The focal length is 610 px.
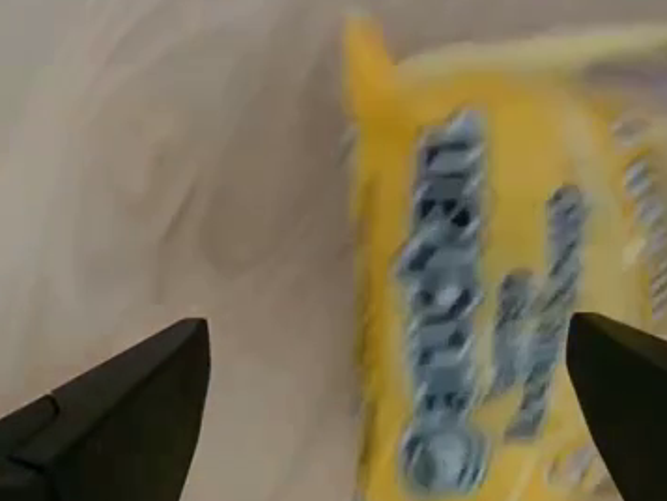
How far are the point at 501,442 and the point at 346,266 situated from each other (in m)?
0.062

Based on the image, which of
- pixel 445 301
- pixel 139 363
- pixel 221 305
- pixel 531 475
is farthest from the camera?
pixel 221 305

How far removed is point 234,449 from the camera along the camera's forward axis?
0.183m

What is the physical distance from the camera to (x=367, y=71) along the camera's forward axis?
0.397ft

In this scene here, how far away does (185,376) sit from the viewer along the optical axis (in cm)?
9.3

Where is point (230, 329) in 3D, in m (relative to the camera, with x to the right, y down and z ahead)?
(-0.029, 0.022, 0.173)

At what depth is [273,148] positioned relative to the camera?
162mm

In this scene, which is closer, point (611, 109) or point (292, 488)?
point (611, 109)

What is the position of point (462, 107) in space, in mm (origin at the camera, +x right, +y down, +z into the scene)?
(24, -26, 110)

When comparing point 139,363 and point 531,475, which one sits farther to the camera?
point 531,475

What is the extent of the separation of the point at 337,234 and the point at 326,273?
1.2cm

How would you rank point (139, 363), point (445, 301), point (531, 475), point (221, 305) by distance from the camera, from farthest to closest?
point (221, 305), point (531, 475), point (445, 301), point (139, 363)

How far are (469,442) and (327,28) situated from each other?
107 millimetres

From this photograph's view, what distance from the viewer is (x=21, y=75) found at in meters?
0.148

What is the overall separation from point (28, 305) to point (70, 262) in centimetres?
1.7

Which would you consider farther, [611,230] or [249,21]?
[249,21]

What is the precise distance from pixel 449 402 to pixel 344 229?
0.191 feet

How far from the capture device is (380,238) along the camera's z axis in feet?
0.396

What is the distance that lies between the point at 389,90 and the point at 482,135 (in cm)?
2.0

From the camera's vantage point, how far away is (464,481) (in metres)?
0.143

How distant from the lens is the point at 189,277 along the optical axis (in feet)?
0.549

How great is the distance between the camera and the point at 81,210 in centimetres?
15.9

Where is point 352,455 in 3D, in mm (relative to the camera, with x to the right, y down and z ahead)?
(6, 63, 188)
